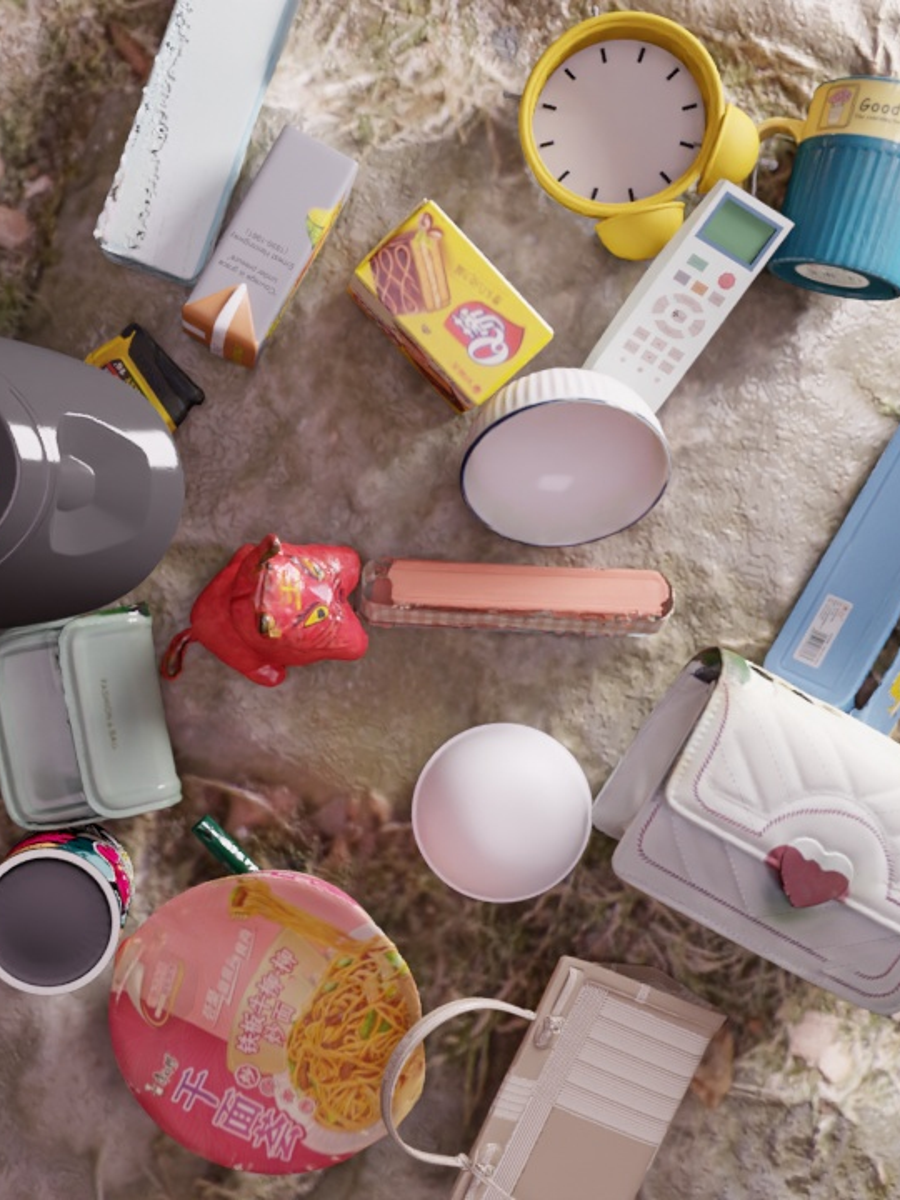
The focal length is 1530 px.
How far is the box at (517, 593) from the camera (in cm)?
92.0
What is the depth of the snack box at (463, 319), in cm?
88.4
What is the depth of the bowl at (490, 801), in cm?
91.6
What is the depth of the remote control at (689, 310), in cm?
88.9
